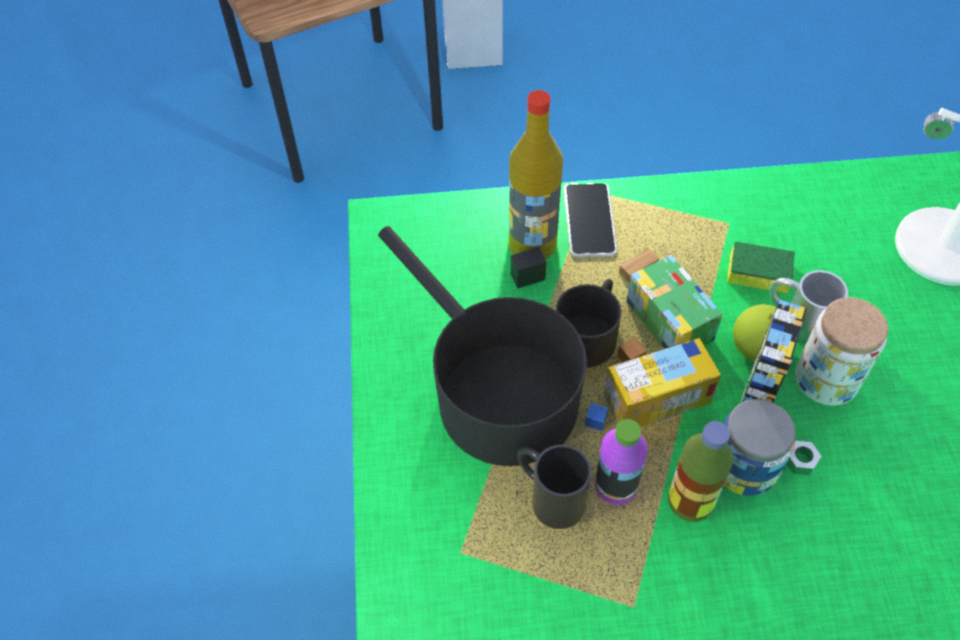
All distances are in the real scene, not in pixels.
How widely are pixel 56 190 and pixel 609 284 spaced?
1.616 m

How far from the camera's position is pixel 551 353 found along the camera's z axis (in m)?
1.412

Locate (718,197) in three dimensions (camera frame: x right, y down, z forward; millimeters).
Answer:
(383, -197, 1594)

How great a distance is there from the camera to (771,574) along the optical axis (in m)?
1.241

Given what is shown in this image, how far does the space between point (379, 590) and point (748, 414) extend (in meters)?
0.511

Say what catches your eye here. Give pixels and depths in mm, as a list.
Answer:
- box (662, 384): 1311 mm
- sponge (760, 266): 1474 mm

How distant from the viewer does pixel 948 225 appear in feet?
4.867

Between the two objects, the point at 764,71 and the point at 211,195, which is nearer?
the point at 211,195

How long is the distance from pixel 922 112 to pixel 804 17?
1.451 ft

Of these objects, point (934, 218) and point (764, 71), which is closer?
point (934, 218)

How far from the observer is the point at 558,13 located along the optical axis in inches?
109.57

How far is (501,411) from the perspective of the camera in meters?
1.374

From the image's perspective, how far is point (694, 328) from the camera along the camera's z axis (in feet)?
4.493

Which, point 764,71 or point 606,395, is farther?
point 764,71

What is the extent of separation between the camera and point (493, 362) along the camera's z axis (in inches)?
55.90

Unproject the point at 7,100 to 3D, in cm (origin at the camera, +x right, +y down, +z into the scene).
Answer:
(-124.7, -57.9, 262.1)

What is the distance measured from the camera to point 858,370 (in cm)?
129.5

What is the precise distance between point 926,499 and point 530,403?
20.95 inches
